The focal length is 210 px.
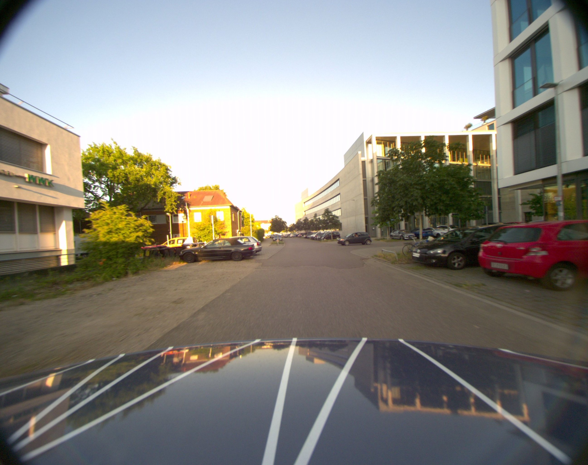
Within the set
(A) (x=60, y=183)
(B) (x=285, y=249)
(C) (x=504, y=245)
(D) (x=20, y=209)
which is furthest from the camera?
(B) (x=285, y=249)

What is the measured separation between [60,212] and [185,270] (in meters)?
9.83

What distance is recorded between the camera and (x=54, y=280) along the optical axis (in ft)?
25.0

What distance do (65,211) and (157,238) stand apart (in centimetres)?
1712

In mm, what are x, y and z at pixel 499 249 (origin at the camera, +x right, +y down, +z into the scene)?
(5226, 371, 5275)

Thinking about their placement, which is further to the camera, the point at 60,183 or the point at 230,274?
the point at 60,183

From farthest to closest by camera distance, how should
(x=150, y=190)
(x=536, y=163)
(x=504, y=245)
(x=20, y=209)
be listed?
(x=150, y=190) → (x=20, y=209) → (x=536, y=163) → (x=504, y=245)

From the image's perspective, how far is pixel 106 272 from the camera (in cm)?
842

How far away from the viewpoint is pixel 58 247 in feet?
41.8

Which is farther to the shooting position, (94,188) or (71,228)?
(94,188)

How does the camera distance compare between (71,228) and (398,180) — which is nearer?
(398,180)

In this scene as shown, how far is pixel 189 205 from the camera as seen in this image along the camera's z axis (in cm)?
2947

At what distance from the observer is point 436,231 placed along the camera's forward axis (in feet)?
95.0

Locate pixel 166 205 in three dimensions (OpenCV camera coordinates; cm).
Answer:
(-1627, -367, 2614)

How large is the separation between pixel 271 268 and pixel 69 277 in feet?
28.4

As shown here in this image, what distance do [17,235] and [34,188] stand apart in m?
2.58

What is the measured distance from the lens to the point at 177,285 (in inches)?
291

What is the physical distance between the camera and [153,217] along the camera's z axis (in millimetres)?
29573

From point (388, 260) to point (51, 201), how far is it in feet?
62.2

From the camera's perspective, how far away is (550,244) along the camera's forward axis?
15.0 ft

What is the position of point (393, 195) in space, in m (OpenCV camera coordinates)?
(5.37, -2.15, 11.34)

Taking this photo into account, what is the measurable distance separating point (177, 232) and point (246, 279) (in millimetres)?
26159

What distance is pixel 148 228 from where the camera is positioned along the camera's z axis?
9.34 m
